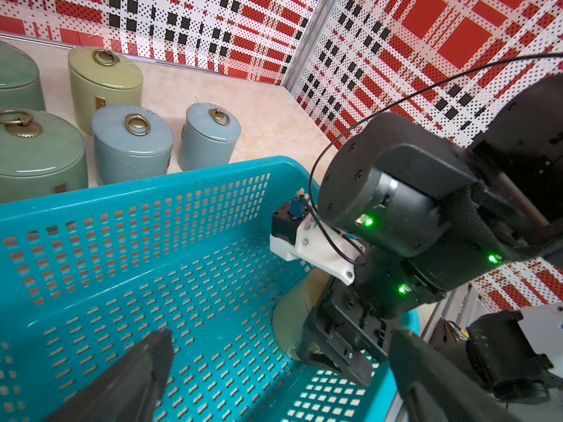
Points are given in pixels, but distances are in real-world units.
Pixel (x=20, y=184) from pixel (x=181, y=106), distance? 13.1 inches
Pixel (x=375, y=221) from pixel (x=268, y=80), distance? 31.3 inches
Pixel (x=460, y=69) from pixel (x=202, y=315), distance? 27.4 inches
